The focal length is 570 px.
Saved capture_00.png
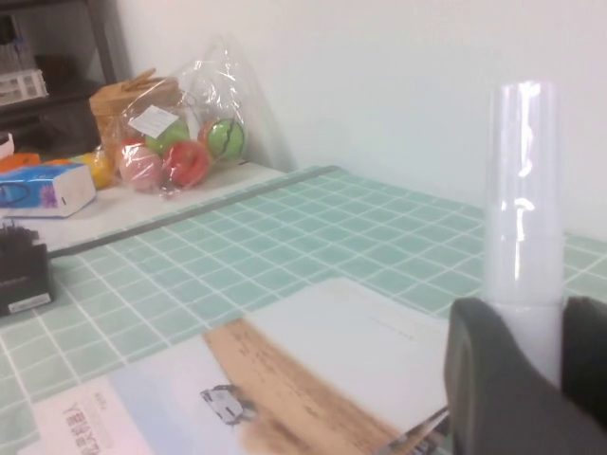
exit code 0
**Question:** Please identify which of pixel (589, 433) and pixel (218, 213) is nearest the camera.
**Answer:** pixel (589, 433)

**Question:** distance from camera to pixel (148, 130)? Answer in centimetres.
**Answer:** 105.2

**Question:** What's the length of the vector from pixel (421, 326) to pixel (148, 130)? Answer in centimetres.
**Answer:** 72.3

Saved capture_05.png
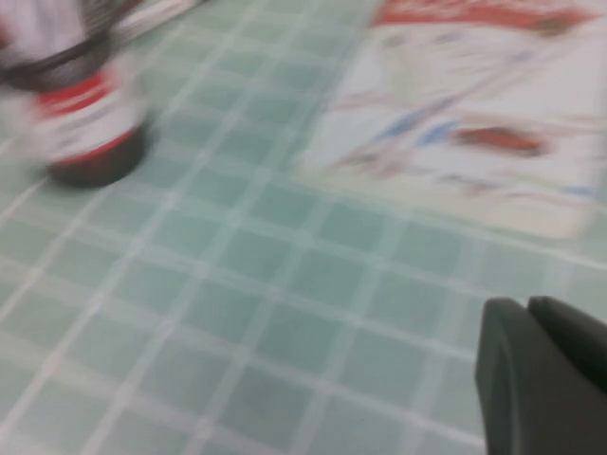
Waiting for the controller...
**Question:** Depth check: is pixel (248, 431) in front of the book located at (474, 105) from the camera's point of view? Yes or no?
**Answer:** yes

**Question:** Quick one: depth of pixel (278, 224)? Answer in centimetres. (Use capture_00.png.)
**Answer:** 76.7

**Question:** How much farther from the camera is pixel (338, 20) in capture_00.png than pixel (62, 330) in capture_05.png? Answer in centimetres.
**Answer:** 55.1

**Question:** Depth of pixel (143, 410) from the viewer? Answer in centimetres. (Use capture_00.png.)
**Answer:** 43.2

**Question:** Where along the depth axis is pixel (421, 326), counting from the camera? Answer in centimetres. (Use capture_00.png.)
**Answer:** 49.8

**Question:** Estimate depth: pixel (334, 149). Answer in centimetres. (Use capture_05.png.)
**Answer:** 37.5

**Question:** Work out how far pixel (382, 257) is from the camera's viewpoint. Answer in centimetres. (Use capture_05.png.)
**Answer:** 33.3

